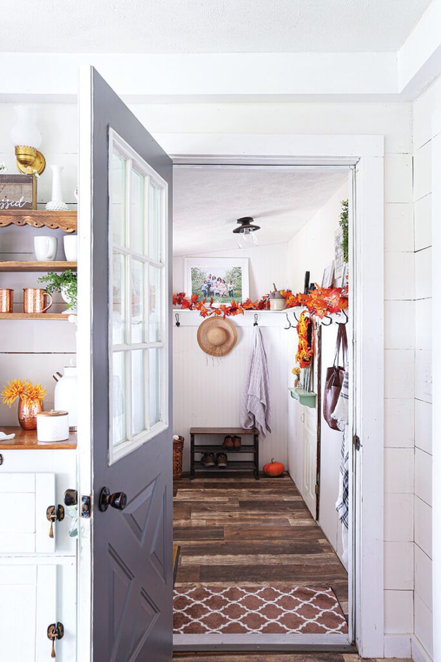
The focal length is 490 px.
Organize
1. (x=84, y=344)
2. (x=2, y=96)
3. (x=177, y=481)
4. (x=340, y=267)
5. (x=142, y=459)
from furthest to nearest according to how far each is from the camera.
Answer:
(x=177, y=481) > (x=340, y=267) > (x=2, y=96) > (x=142, y=459) > (x=84, y=344)

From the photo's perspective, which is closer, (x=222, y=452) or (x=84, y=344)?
(x=84, y=344)

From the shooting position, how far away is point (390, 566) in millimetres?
2078

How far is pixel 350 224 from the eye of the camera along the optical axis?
7.13ft

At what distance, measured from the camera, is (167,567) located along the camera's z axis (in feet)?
6.55

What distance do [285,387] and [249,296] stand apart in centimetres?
109

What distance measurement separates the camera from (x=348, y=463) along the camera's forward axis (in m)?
2.26

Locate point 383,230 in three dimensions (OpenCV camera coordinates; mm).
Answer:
(703, -432, 2098)

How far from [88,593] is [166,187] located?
4.75 ft

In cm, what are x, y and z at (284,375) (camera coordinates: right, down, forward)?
(69, 48, 530)

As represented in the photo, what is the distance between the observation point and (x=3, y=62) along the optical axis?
199cm

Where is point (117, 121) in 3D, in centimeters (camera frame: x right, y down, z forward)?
(-32, -65, 151)

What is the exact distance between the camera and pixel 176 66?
2.00m

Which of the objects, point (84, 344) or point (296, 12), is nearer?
point (84, 344)

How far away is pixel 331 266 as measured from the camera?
3289mm

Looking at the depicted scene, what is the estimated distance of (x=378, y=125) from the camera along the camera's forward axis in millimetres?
2107

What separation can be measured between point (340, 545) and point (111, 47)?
2.97 m

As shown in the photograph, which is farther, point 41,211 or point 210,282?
point 210,282

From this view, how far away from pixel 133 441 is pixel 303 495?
307cm

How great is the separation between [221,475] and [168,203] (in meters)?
3.74

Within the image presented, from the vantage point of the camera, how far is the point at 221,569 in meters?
2.99

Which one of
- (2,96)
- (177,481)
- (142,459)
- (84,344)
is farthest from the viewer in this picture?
(177,481)

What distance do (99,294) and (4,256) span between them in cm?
88
